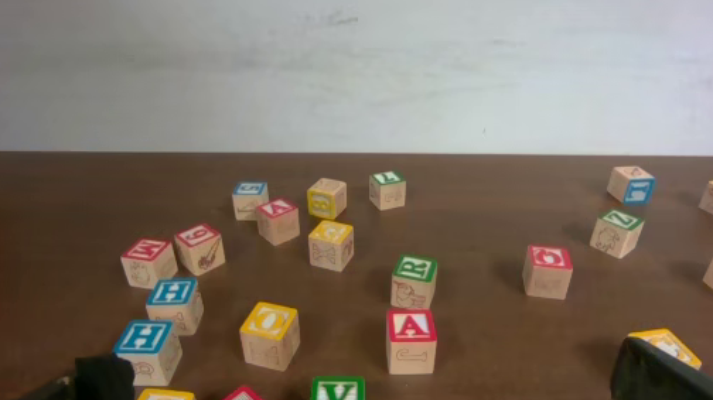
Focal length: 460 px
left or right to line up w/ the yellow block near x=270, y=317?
left
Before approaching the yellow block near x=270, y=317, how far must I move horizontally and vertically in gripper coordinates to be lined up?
left 2.3 in / down 5.1 in
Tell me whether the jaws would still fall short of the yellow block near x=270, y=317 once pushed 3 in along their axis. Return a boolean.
true
